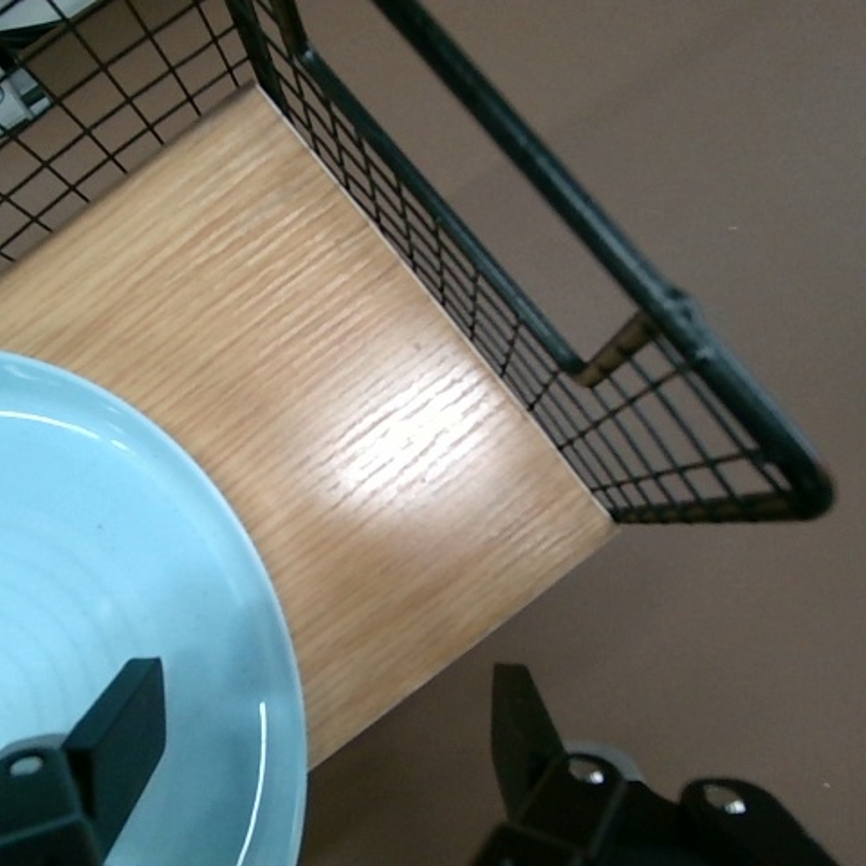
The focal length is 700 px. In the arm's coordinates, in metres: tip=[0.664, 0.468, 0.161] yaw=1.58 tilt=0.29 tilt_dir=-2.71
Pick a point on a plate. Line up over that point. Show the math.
Plate: pixel (8, 536)
Where the gripper would land: (336, 686)
Gap right in the image ≈ -0.083 m
Gap up in the image ≈ 0.037 m
Image right, in the arm's axes = (cos(yaw), sin(yaw)) = (cos(1.58), sin(1.58)) = (-0.009, 1.000)
Image up, in the arm's axes = (-sin(yaw), cos(yaw)) = (-1.000, -0.009)
Move = gap right × image right + gap up × image up = -0.083 × (-0.009, 1.000) + 0.037 × (-1.000, -0.009) = (-0.036, -0.083) m
Target = tip + move = (0.664, 0.468) + (-0.036, -0.083) = (0.628, 0.385) m
Length of the move = √((-0.036)² + (-0.083)²) = 0.090 m
Lined up before moving (within 0.02 m)? 0.090 ≥ 0.02, so no
